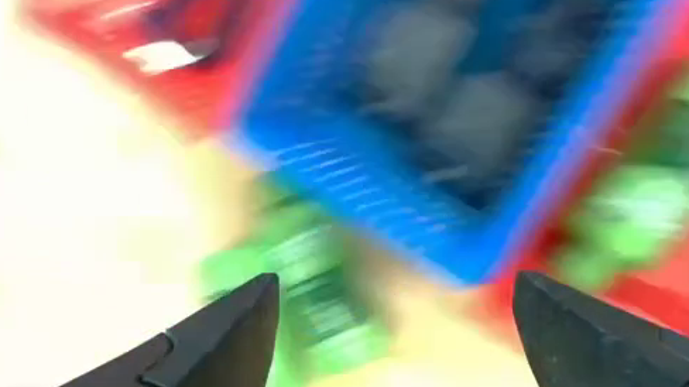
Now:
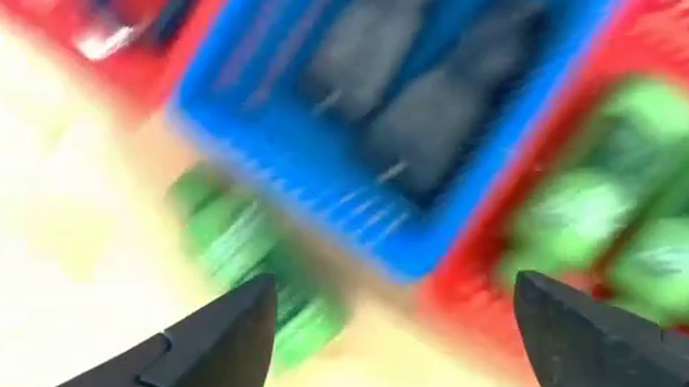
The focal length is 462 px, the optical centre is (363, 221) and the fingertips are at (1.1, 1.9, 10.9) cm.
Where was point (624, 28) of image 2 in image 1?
out of view
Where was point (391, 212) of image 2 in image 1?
[444, 214]
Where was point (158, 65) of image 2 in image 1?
[213, 80]
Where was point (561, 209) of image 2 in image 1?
[622, 203]
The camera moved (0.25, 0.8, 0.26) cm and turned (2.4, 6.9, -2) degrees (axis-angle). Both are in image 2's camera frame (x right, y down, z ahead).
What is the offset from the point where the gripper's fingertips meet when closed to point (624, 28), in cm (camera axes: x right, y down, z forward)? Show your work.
Same point in image 1: out of view, so can't triangulate
Estimated depth ~ 19.4 cm
Right of the camera ~ 11.1 cm
Down from the camera ~ -8.2 cm
Offset = (right, down, depth) - fingertips = (11.1, -8.2, 19.4) - (1.1, 1.9, 10.9) = (10.0, -10.1, 8.5) cm
If I closed now, would that point be between the fingertips? no
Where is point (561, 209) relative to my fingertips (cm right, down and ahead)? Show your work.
Same point in image 1: (622, 203)
Lens distortion: small
With the camera's turn undone = (622, 203) rotated by (-2.4, -6.9, 2) degrees = (553, 230)
Parallax in y = 230 - 209 = 21 px
Pixels from centre = 230 - 221 = 9 px
Depth = (focal length * move down - pixels from centre * move ahead) / parallax = (462 * 0.8 - 9 * 0.26) / 21 = (369.6 - 2.34) / 21 = 367.26 / 21 = 17.5 cm
Right of the camera = (x - centre x) * depth / focal length = (561 - 363) * 17.5 / 462 = 7.5 cm
Down from the camera = (y - centre y) * depth / focal length = (209 - 221) * 17.5 / 462 = -0.5 cm
Offset = (right, down, depth) - fingertips = (7.5, -0.5, 17.5) - (1.1, 1.9, 10.9) = (6.4, -2.4, 6.6) cm
If I closed now, would that point be between the fingertips? no
